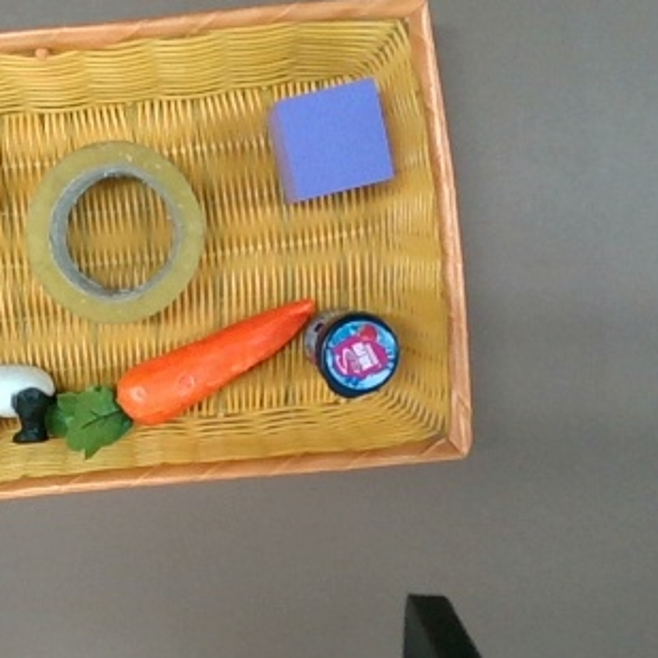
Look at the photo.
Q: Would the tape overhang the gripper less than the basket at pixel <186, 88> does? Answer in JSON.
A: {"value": "yes"}
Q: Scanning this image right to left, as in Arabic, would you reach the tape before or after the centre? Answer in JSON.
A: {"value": "after"}
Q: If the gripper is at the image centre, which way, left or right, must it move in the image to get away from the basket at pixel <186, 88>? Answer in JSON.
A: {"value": "right"}
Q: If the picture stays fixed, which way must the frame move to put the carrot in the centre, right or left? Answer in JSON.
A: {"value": "left"}
